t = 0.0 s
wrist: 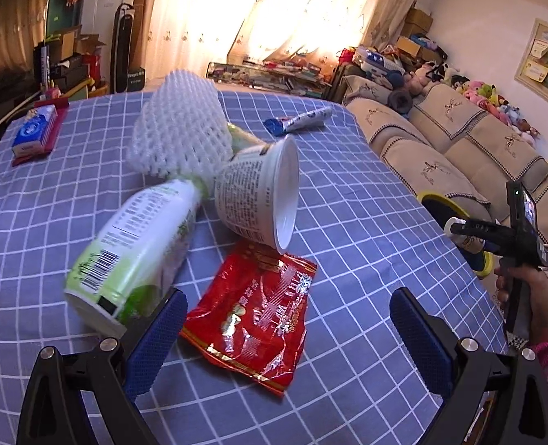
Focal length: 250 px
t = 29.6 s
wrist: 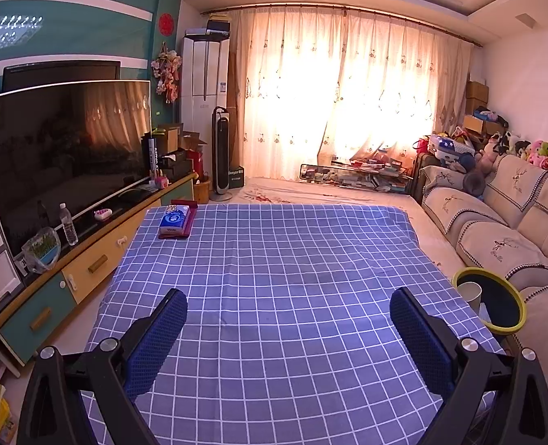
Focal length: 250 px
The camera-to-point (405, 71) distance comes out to 226 centimetres.
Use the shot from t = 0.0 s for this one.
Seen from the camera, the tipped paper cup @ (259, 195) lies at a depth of 17 centimetres.
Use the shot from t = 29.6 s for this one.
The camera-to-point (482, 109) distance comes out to 190 centimetres.
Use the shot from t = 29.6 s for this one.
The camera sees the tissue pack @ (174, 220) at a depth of 51 centimetres.
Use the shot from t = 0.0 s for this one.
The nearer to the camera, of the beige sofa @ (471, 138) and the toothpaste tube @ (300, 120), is the toothpaste tube.
